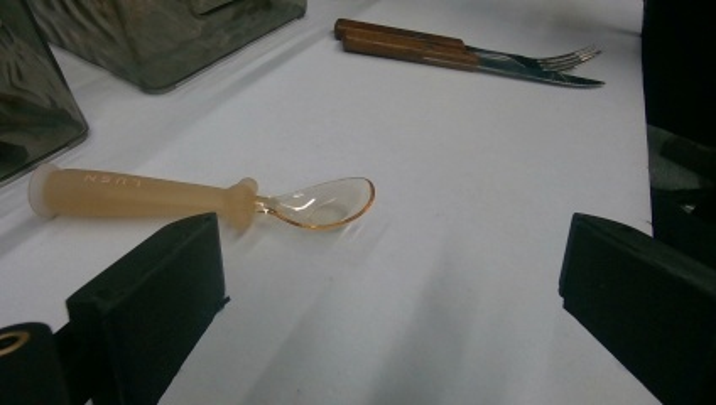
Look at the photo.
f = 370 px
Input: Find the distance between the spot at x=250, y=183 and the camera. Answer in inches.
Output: 6.3
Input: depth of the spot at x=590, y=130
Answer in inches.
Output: 9.2
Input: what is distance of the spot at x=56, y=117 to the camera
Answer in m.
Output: 0.156
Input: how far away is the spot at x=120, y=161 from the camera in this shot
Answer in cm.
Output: 16.6
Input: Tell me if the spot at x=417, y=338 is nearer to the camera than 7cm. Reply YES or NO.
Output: NO
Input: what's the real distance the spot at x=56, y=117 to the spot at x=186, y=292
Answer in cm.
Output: 13.7
